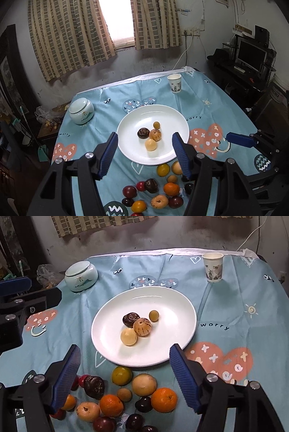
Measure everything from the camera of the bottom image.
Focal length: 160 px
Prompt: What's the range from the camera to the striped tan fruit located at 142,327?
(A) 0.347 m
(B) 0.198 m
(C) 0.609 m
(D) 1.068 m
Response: A

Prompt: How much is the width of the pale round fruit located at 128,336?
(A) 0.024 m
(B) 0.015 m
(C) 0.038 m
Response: C

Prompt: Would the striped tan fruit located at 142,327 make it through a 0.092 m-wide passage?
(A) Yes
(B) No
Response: A

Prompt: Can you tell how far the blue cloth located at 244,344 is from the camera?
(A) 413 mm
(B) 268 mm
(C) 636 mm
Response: B

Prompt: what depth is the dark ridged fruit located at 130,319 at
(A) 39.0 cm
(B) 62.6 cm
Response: A

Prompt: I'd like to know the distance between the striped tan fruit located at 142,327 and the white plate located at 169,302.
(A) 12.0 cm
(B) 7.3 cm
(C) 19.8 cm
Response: A

